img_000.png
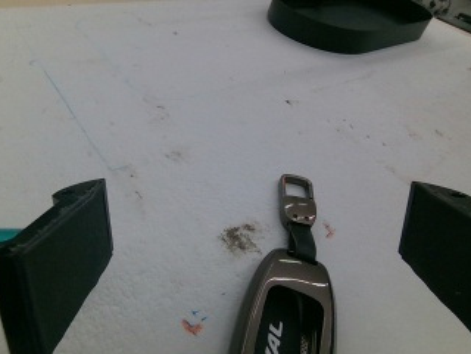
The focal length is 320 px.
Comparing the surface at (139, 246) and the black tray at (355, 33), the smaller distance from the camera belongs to the surface at (139, 246).
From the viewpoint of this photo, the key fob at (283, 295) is 15 cm away.
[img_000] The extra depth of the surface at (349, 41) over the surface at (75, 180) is 20 cm.
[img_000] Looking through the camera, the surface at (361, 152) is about 26 cm away.
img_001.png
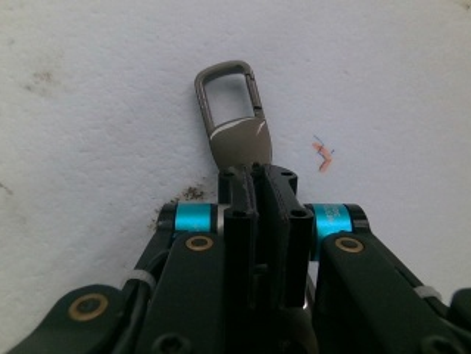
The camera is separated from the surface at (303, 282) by 8 cm.
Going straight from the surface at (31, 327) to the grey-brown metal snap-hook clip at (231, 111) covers 10 cm.
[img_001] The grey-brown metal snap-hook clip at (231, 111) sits 12 cm from the camera.
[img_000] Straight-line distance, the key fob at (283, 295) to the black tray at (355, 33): 34 cm.
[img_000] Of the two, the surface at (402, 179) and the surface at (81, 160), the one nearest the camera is the surface at (81, 160).
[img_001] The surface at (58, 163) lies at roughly 11 cm from the camera.
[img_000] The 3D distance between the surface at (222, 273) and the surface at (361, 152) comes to 16 cm.
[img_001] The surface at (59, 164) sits 11 cm from the camera.
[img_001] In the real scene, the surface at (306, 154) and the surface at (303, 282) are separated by 6 cm, point to point.
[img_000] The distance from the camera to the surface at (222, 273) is 16 cm.
